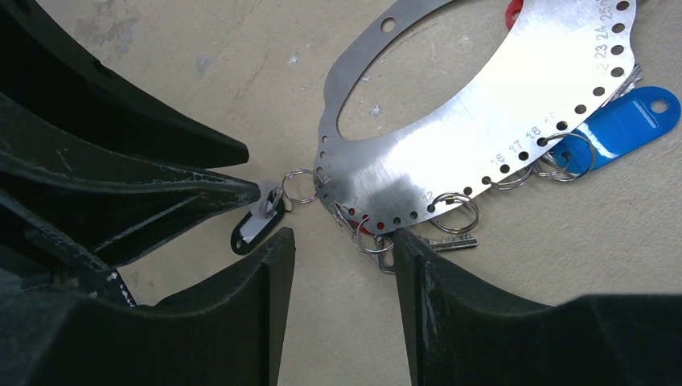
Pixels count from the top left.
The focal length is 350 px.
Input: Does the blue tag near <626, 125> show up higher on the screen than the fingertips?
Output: Yes.
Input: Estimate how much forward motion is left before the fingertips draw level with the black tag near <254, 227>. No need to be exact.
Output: About 5 cm.
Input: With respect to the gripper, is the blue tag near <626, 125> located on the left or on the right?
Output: Going by the photo, right.
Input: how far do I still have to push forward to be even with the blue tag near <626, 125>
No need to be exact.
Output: The blue tag near <626, 125> is 3 cm ahead.
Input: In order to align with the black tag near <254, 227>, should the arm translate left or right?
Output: The black tag near <254, 227>? left.
